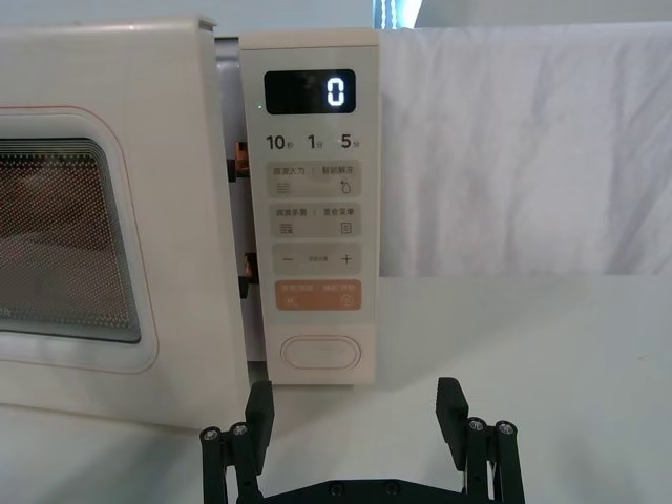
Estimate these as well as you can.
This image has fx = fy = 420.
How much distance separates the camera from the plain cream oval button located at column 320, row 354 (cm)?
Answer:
29.7 centimetres.
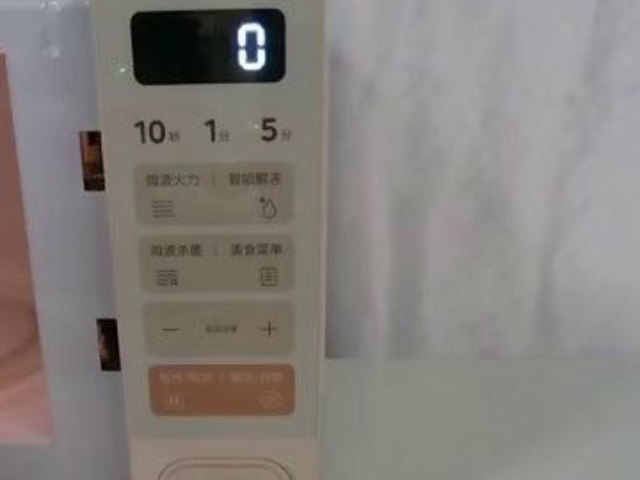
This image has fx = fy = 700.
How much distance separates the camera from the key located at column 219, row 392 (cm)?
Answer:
27.3 centimetres.
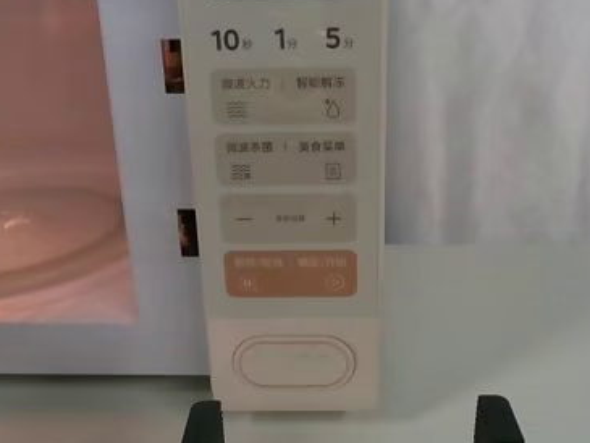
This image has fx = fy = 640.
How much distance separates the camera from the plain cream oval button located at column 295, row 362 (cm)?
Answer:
29.8 centimetres.
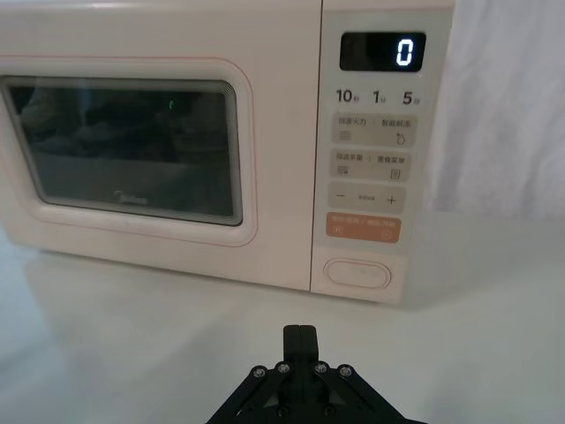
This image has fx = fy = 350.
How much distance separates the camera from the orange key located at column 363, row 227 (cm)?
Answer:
27.8 centimetres.
